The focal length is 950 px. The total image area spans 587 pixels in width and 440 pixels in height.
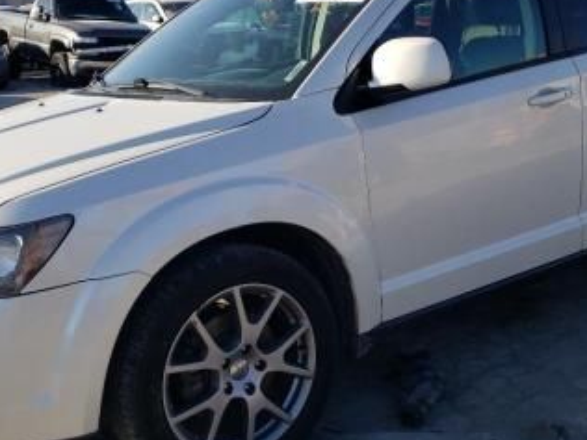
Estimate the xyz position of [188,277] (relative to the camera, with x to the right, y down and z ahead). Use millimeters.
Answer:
(-327, 179, 2994)

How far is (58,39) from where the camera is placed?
17.8 m

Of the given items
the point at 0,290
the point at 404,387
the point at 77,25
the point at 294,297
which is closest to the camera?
the point at 0,290

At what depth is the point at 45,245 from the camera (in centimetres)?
278

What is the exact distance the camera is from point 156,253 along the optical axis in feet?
9.55

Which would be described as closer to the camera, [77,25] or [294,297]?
[294,297]

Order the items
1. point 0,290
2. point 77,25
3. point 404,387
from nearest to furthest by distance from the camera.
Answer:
point 0,290
point 404,387
point 77,25

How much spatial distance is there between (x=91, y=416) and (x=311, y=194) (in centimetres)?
101

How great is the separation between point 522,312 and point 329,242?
1.73m

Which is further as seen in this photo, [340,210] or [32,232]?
[340,210]

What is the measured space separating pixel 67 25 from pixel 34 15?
1.68 meters

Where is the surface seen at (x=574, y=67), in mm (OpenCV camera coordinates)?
(1200, -649, 4020)

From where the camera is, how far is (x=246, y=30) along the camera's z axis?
4014mm

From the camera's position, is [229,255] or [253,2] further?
[253,2]

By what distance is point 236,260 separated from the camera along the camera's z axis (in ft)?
10.1

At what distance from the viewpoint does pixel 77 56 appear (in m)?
17.2

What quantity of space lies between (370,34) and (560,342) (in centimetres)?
173

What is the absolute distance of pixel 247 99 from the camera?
11.3 ft

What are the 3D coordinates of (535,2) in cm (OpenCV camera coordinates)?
(104, -93, 403)

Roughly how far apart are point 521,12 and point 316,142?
50.2 inches

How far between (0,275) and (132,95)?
1310mm

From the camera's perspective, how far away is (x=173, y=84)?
3846mm

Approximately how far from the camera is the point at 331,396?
3912 millimetres
